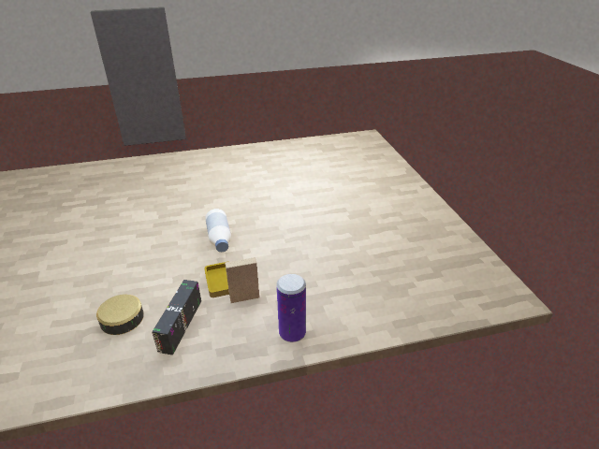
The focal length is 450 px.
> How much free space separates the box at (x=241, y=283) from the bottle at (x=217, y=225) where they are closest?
~14.4 cm
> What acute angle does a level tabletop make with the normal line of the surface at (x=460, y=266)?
~90°
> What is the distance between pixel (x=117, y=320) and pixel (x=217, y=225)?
~32.5 cm
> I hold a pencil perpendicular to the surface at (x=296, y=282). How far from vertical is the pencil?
~0°
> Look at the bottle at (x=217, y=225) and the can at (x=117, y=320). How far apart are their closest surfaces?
~21.5 cm
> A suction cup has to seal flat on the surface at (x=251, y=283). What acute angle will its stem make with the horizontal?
~0°
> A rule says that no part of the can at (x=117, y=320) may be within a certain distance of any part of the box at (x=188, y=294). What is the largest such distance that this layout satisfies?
~6.5 cm
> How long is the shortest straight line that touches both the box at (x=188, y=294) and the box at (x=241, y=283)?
~5.9 cm
